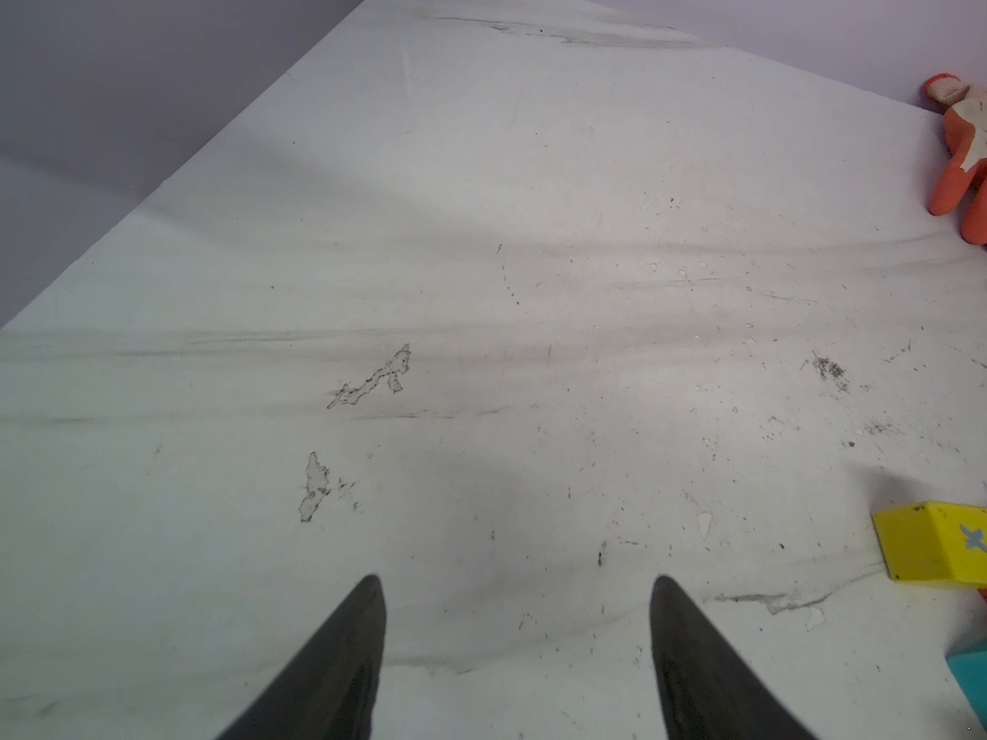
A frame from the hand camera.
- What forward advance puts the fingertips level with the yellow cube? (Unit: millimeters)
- Approx. 59 mm
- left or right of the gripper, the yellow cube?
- Right
